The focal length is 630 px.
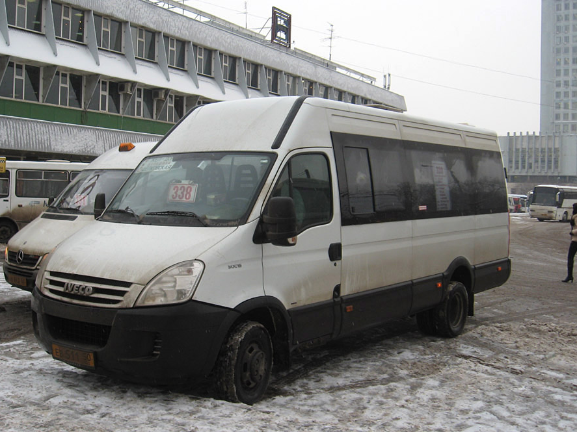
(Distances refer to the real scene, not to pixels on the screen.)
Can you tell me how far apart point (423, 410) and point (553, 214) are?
159 feet

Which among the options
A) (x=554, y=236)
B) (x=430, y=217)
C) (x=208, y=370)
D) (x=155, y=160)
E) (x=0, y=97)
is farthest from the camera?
(x=554, y=236)

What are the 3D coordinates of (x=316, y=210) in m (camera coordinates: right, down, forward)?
(0.26, -0.05, 5.82)

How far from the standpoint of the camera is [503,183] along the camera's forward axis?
9.44 meters

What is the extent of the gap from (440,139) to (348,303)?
3011 mm

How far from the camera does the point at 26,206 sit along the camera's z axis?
63.9 ft

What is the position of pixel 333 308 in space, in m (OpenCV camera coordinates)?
(0.43, 0.88, 5.96)

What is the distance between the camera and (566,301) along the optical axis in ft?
38.0

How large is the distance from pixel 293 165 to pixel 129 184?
1.69m

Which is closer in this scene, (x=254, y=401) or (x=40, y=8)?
(x=254, y=401)

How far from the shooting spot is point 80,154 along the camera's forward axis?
30589mm

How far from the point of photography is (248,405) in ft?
16.4

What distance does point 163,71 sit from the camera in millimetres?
35956

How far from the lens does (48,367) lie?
19.2ft

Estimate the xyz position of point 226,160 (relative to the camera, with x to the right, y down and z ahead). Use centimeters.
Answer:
(-57, -50, 570)

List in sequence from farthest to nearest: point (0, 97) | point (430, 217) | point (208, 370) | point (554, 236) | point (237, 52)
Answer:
point (237, 52) > point (554, 236) > point (0, 97) > point (430, 217) > point (208, 370)

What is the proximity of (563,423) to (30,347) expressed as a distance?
5.24m

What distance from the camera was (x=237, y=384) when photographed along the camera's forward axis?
4.92 meters

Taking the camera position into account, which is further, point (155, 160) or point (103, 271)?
point (155, 160)

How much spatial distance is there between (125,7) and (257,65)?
1194 cm

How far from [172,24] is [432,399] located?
1344 inches

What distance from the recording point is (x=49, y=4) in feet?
95.1
